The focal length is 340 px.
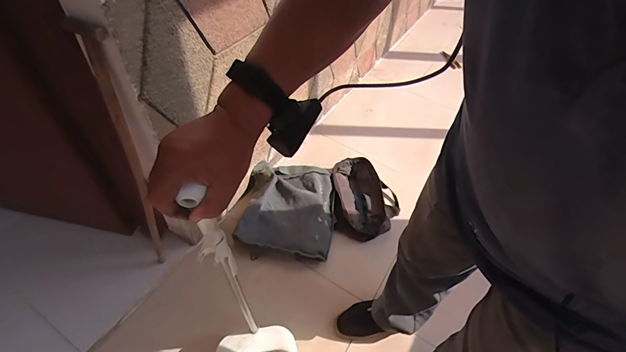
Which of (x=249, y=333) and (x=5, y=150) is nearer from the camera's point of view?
(x=249, y=333)

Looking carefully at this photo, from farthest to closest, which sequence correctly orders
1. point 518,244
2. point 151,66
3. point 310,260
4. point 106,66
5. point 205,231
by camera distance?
point 310,260 → point 151,66 → point 106,66 → point 205,231 → point 518,244

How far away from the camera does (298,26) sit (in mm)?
350

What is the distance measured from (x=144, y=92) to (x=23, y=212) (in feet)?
3.09

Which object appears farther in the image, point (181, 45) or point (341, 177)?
point (341, 177)

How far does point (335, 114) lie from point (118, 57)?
43.98 inches

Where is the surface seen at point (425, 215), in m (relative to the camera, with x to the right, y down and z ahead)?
(0.223, 0.078, 0.683)

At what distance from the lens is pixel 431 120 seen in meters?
1.68

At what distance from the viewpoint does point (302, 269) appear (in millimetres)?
1171

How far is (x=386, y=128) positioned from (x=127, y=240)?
1.20 m

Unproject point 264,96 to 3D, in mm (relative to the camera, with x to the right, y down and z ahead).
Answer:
(-48, -81, 348)

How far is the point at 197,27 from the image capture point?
777mm

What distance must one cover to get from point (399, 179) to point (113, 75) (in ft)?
4.22

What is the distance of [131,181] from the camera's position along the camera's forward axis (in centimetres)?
107.0

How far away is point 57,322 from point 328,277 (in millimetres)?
833

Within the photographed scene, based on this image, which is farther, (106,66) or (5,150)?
(5,150)

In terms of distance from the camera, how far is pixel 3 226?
126.1cm

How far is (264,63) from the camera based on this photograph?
349 millimetres

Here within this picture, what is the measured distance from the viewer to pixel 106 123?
2.910 feet

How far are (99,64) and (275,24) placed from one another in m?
0.46

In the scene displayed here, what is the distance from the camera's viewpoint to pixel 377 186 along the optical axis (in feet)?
4.51

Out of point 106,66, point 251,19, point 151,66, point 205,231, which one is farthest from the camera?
point 251,19

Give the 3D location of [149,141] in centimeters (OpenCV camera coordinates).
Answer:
(-38.8, -8.1, 81.9)
